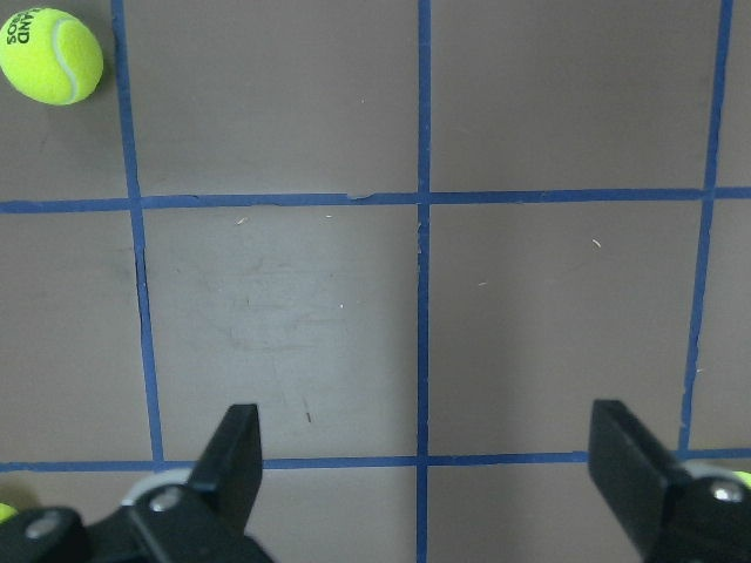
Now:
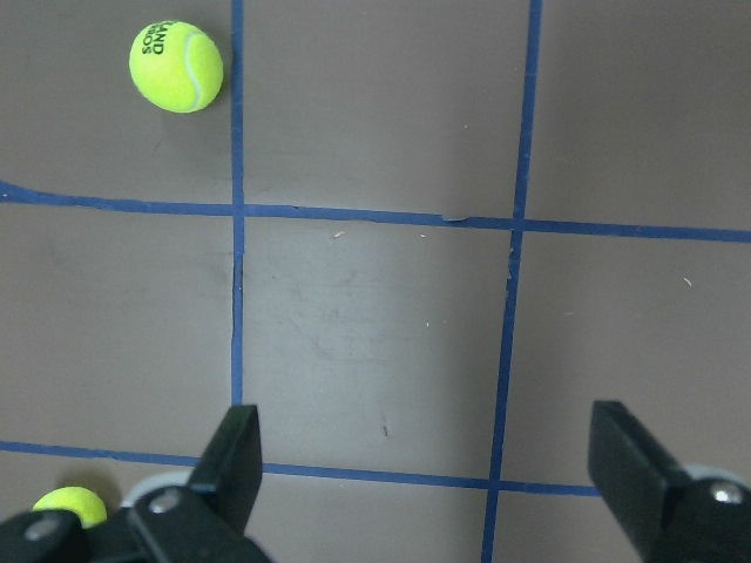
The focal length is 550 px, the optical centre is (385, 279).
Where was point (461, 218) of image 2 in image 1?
[366, 196]
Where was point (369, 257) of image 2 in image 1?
[275, 242]
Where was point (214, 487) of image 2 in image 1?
on the gripper
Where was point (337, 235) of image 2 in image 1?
[240, 221]
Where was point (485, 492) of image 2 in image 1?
[414, 468]
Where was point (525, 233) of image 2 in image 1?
[431, 206]
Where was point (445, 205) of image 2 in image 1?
[348, 184]
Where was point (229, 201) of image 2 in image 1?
[124, 194]
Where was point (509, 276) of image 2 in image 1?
[419, 250]
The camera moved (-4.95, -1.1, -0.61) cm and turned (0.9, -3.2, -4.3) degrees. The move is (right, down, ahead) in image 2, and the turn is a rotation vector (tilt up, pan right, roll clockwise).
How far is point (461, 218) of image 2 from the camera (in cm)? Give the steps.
Same point in image 1: (366, 196)
Lens distortion: small
Corrected for the turn = (366, 196) rotated by (-0.9, 3.2, 4.3) degrees = (403, 205)
Shift in x = 403 - 461 = -58 px
Pixels from centre = 403 - 385 = 18 px
Depth = (focal length * move right - pixels from centre * move ahead) / shift = (550 * (-4.95) - 18 * (-0.61)) / (-58) = (-2722.5 - (-10.98)) / (-58) = -2711.52 / (-58) = 46.8 cm
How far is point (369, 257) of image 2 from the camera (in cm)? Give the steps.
Same point in image 1: (275, 242)
Lens distortion: small
Corrected for the turn = (275, 242) rotated by (-0.9, 3.2, 4.3) degrees = (309, 244)
Shift in x = 309 - 369 = -60 px
Pixels from centre = 309 - 385 = -76 px
Depth = (focal length * move right - pixels from centre * move ahead) / shift = (550 * (-4.95) - (-76) * (-0.61)) / (-60) = (-2722.5 - 46.36) / (-60) = -2768.86 / (-60) = 46.1 cm
